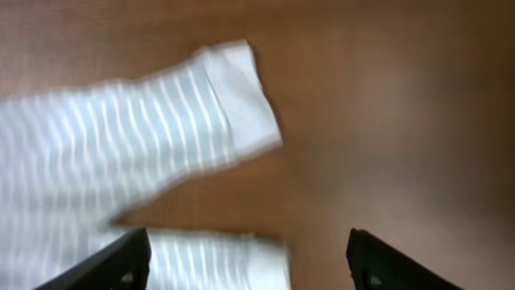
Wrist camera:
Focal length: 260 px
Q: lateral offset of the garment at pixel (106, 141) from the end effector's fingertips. Left: 0.107m
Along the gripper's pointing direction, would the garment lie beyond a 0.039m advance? Yes
